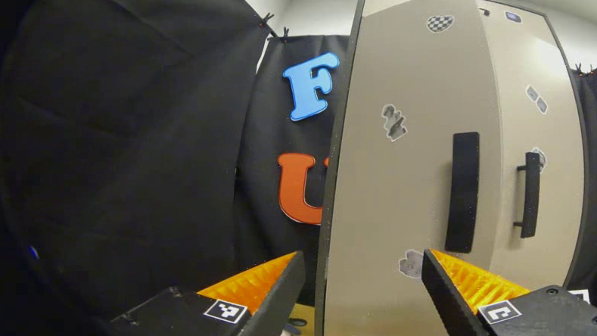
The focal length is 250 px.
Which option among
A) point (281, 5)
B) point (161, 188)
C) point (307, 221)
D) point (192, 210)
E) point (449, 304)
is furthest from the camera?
point (281, 5)

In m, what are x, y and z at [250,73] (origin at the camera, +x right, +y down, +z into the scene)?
(-0.227, -0.437, 0.944)

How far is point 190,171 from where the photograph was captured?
71.7 centimetres

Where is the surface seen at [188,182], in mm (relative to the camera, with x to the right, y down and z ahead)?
(-352, 58, 712)

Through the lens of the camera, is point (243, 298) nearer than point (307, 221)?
Yes

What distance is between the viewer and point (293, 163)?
907 mm

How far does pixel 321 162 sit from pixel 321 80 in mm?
386

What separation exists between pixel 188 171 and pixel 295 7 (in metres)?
1.728

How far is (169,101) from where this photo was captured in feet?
2.083

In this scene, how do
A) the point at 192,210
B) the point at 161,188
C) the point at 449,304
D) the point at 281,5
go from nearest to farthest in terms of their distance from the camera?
the point at 449,304 < the point at 161,188 < the point at 192,210 < the point at 281,5

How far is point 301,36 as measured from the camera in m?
1.028

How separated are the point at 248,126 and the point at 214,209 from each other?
390mm

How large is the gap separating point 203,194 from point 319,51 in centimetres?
82.0

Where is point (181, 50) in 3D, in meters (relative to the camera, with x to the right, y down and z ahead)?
(-0.404, -0.393, 0.623)

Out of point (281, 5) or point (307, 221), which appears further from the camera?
point (281, 5)

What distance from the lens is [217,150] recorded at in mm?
819

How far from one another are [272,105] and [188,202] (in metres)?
0.549

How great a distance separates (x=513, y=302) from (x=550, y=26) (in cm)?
63.5

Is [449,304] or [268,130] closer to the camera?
[449,304]

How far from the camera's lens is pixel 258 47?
971mm

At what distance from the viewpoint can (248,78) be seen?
944 millimetres

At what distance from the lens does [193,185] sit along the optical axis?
728 mm

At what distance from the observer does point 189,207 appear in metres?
0.711
